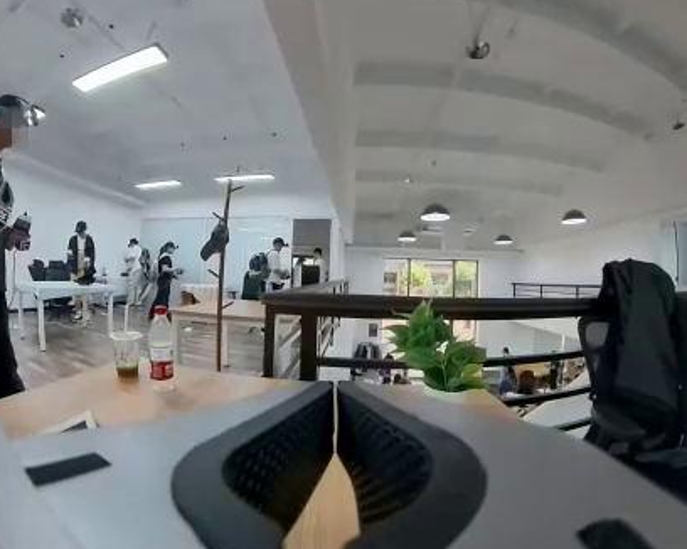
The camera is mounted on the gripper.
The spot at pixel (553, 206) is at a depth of 239.3 in.
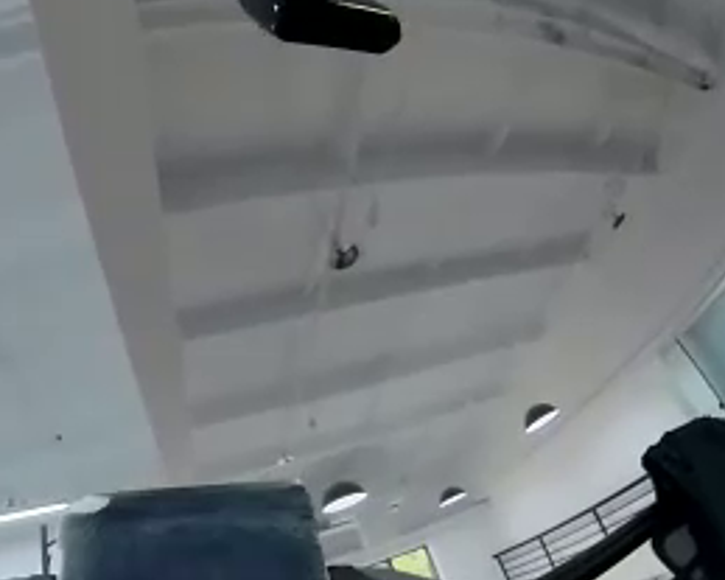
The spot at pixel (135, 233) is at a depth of 42.7 in.
